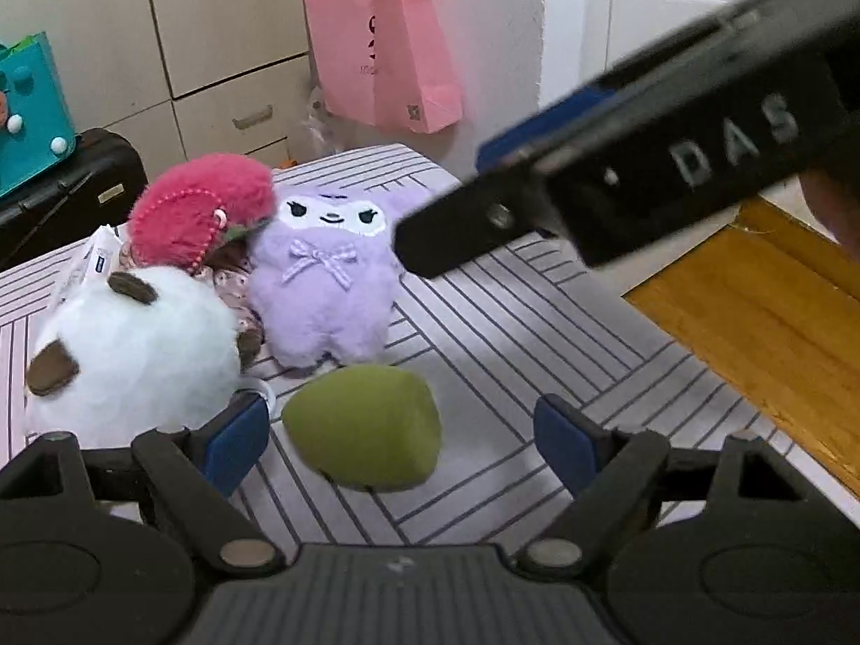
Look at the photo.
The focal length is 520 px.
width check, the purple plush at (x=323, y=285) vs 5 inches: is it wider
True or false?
false

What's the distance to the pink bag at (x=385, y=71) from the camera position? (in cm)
82.8

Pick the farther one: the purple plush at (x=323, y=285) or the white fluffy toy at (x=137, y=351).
purple plush

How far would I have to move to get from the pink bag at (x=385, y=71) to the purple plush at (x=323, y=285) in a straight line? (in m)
0.716

